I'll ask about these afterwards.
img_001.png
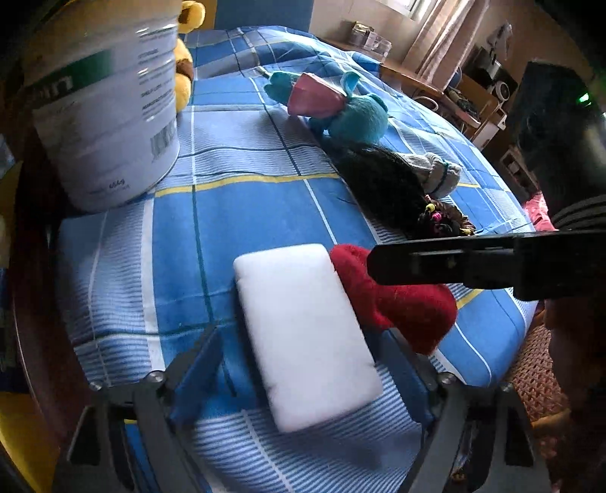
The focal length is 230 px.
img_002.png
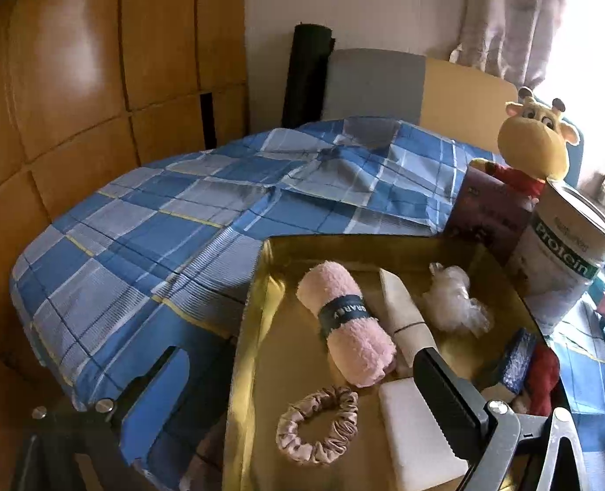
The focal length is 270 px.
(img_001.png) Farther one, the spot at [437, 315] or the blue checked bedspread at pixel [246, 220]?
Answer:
It would be the blue checked bedspread at pixel [246, 220].
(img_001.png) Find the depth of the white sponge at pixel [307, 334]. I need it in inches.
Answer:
4.3 inches.
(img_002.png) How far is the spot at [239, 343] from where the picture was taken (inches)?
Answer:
The spot at [239, 343] sits about 7.4 inches away.
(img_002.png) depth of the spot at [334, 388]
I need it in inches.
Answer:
The depth is 7.9 inches.
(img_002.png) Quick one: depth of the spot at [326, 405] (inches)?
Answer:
About 7.4 inches from the camera.
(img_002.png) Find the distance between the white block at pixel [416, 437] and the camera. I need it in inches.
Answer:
Roughly 5.8 inches.
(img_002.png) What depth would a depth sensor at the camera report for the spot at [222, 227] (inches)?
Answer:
Maybe 16.0 inches.
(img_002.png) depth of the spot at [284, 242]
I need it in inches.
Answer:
11.9 inches, roughly.
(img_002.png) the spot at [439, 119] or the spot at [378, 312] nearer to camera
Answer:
It looks like the spot at [378, 312] is nearer.
